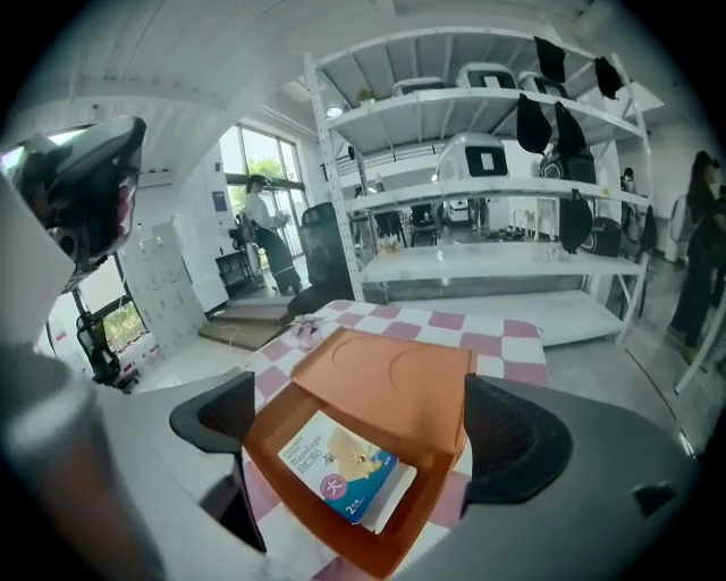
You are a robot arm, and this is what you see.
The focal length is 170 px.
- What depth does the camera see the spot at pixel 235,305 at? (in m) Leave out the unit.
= 2.44
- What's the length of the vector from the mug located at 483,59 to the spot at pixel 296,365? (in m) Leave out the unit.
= Mug not visible
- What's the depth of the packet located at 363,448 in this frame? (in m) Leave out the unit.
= 0.16
